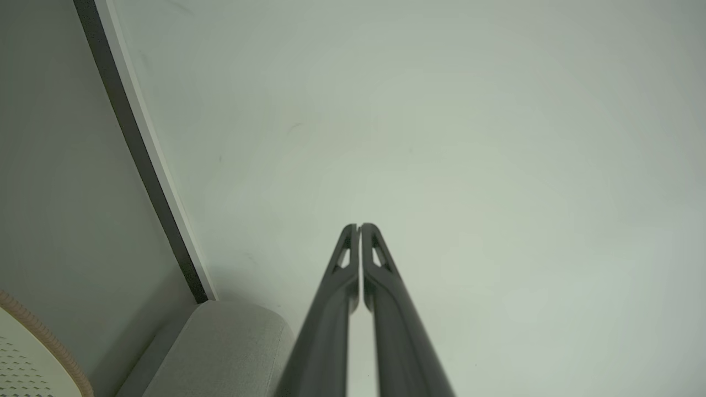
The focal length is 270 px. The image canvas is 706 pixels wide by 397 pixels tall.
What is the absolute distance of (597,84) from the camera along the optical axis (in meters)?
0.492

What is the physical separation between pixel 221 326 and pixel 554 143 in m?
0.856

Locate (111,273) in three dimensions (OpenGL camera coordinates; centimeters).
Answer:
(-51.1, -13.1, -54.7)

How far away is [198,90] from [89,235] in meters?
0.356

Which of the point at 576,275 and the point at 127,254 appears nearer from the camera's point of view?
the point at 127,254

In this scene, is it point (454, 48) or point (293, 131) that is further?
point (293, 131)

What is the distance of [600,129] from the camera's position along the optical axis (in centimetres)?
53.6

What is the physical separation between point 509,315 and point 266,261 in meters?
0.781

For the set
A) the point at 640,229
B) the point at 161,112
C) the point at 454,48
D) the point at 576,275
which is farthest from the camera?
the point at 576,275

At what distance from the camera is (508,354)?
0.956 metres

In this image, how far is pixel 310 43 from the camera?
476 mm

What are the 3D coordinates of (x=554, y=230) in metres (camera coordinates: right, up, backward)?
(0.519, -0.049, -0.670)

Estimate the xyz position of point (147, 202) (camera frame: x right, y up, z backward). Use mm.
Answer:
(-509, 23, -650)

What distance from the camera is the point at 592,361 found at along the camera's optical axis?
962mm

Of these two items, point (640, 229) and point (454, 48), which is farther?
point (640, 229)

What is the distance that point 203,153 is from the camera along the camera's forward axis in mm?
594

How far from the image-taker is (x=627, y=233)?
659mm

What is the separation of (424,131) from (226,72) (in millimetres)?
410

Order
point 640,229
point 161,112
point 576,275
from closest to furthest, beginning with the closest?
1. point 161,112
2. point 640,229
3. point 576,275

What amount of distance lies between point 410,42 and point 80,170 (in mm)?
656

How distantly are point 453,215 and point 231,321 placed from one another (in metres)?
0.599

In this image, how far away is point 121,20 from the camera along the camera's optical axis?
18.08 inches

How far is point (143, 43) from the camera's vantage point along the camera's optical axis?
48.0 centimetres
